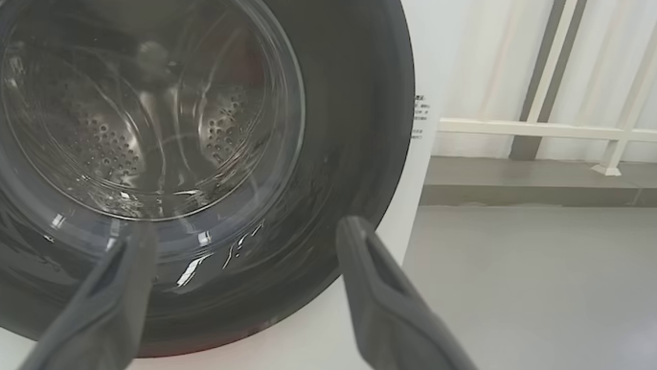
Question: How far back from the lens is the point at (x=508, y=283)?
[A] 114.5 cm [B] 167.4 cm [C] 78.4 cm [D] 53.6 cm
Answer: [A] 114.5 cm

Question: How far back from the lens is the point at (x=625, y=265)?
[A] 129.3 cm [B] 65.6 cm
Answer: [A] 129.3 cm

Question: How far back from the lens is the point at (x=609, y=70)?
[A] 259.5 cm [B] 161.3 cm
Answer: [B] 161.3 cm

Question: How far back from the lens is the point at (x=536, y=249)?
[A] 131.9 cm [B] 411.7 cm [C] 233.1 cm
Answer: [A] 131.9 cm

